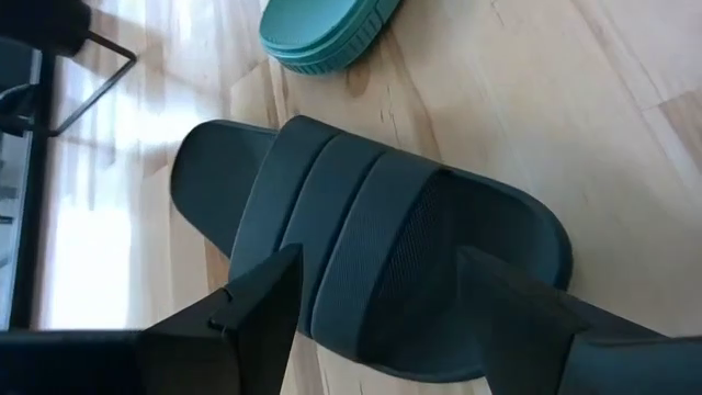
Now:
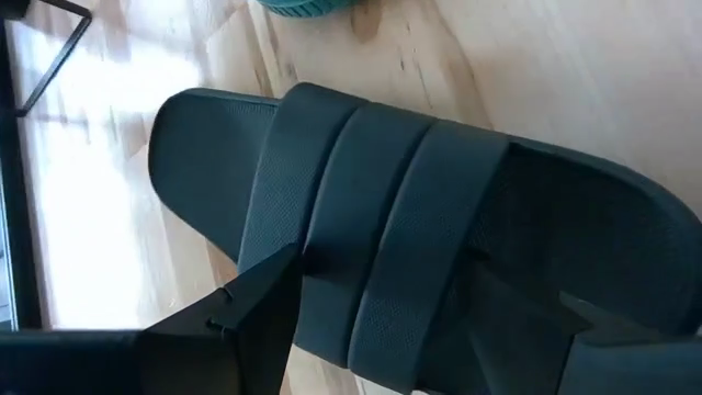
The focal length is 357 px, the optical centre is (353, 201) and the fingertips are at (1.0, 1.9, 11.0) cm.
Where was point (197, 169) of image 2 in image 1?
[210, 183]
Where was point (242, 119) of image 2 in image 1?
[253, 144]
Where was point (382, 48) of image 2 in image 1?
[368, 102]
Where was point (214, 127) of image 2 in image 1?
[229, 151]
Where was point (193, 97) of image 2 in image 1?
[216, 126]
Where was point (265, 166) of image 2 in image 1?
[260, 180]
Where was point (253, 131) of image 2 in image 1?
[258, 153]
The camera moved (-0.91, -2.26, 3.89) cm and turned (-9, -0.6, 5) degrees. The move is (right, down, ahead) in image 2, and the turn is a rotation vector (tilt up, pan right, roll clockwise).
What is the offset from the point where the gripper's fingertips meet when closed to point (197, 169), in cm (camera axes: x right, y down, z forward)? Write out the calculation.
Match in image 1: (210, 183)
Lens distortion: small
Without the rotation = (210, 183) rotated by (9, 0.6, -5) degrees = (208, 139)
Shift in y = 139 - 169 = -30 px
Pixels from centre = 139 - 201 = -62 px
Depth = (focal length * move down - pixels from centre * move ahead) / shift = (357 * (-2.26) - (-62) * 3.89) / (-30) = (-806.82 - (-241.18)) / (-30) = -565.64 / (-30) = 18.9 cm
Right of the camera = (x - centre x) * depth / focal length = (197 - 353) * 18.9 / 357 = -8.3 cm
Down from the camera = (y - centre y) * depth / focal length = (169 - 201) * 18.9 / 357 = -1.7 cm
From the fingertips = (right, down, depth) - fingertips = (-8.3, -1.7, 18.9) - (1.0, 1.9, 11.0) = (-9.3, -3.6, 7.9) cm
Is that point where the fingertips would close? no
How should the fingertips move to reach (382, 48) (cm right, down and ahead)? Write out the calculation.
Match in image 1: (368, 102)
Lens distortion: small
Without the rotation = (368, 102) rotated by (9, 0.6, -5) degrees = (361, 37)
Shift in x = 361 - 382 = -21 px
Pixels from centre = 361 - 353 = 8 px
Depth = (focal length * move right - pixels from centre * move ahead) / shift = (357 * (-0.91) - 8 * 3.89) / (-21) = (-324.87 - 31.12) / (-21) = -355.99 / (-21) = 17.0 cm
Right of the camera = (x - centre x) * depth / focal length = (382 - 353) * 17.0 / 357 = 1.4 cm
Down from the camera = (y - centre y) * depth / focal length = (48 - 201) * 17.0 / 357 = -7.3 cm
From the fingertips = (right, down, depth) - fingertips = (1.4, -7.3, 17.0) - (1.0, 1.9, 11.0) = (0.4, -9.2, 6.0) cm
Is that point where the fingertips would close? no
